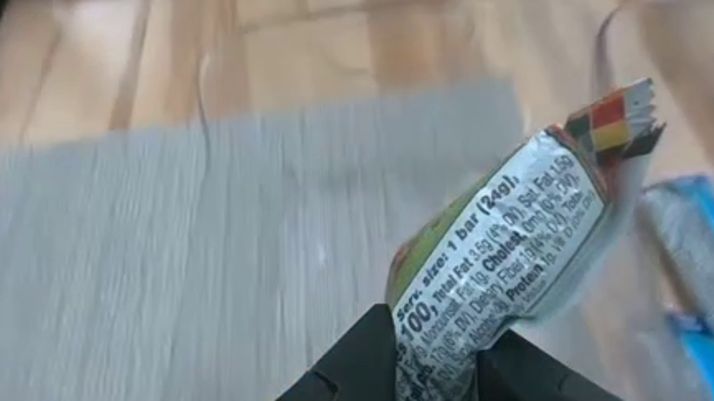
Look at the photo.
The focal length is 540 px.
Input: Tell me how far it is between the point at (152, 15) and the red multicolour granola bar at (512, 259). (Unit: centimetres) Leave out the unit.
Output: 45
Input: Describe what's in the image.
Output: A dark gripper is holding a wrapped snack bar with its nutrition label showing, above a grey mat on a wooden surface, with part of a blue package at the right edge.
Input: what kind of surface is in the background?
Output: Light wood with a grey mat
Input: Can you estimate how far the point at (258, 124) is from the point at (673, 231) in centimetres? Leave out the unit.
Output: 26
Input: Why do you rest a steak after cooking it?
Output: Resting lets the juices settle so less runs out when you cut it.
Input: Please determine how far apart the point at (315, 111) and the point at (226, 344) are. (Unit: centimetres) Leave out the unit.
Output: 17
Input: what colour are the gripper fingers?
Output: The gripper fingers are black.
